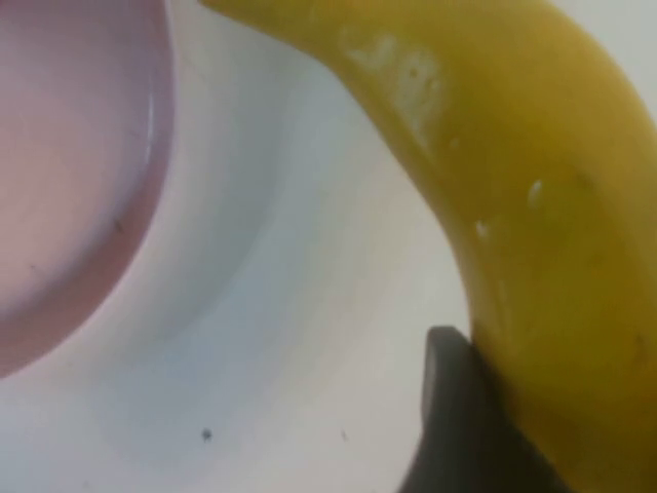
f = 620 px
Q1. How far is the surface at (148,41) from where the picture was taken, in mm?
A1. 177 mm or so.

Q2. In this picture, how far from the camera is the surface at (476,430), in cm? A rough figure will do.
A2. Maybe 8 cm.

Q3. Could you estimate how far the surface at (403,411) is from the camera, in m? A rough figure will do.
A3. 0.20 m, roughly.

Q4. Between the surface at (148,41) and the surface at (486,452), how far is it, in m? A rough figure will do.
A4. ~0.15 m

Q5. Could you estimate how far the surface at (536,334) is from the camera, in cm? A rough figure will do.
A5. Maybe 9 cm.

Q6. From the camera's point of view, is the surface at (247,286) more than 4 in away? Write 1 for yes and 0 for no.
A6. 1

